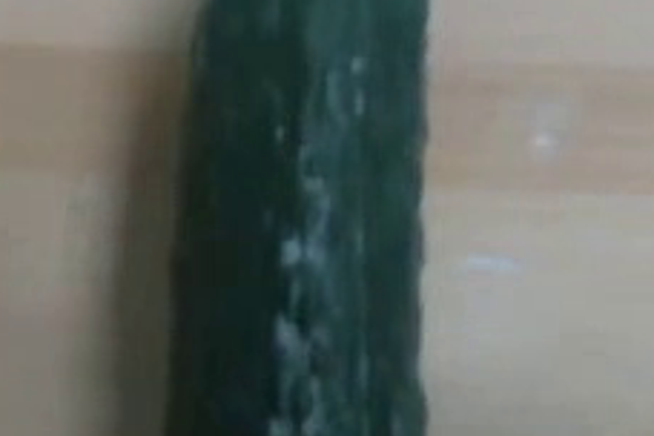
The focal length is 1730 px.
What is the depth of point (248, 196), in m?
0.244
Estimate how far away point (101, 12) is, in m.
0.299
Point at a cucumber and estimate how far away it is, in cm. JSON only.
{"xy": [296, 408], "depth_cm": 23.5}
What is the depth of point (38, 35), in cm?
29.8
